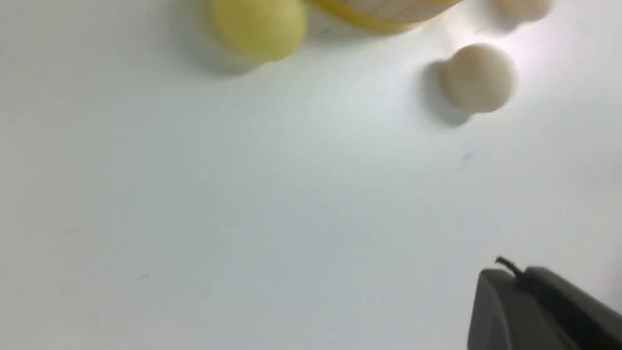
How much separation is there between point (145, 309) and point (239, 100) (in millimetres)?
125

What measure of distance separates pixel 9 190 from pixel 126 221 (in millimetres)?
52

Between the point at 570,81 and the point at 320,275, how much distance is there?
339mm

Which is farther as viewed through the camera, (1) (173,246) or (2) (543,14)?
(2) (543,14)

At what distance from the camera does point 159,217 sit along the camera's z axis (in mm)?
280

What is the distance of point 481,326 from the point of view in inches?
4.39

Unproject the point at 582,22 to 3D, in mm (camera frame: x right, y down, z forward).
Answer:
(266, -150, 566)

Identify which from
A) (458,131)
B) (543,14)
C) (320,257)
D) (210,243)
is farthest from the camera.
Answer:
(543,14)

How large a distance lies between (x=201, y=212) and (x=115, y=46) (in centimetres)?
9.5

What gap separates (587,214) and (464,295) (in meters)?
0.176

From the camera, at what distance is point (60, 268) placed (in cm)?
25.0

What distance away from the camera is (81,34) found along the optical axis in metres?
0.277

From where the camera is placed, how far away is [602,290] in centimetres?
48.9

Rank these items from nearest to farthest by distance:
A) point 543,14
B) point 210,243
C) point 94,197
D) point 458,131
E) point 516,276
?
point 516,276 → point 94,197 → point 210,243 → point 458,131 → point 543,14

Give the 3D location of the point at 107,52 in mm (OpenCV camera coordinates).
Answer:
(-102, -62, 282)

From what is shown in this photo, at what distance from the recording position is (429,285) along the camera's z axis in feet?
1.233

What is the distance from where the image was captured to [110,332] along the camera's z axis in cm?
25.7

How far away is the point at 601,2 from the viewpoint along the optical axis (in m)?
0.600

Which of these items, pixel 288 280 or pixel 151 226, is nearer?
pixel 151 226

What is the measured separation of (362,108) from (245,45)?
10.0 cm

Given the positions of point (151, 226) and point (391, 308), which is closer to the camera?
point (151, 226)

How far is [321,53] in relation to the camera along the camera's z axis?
14.33 inches

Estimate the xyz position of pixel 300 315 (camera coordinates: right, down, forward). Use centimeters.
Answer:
(-0.6, 7.8, 31.6)
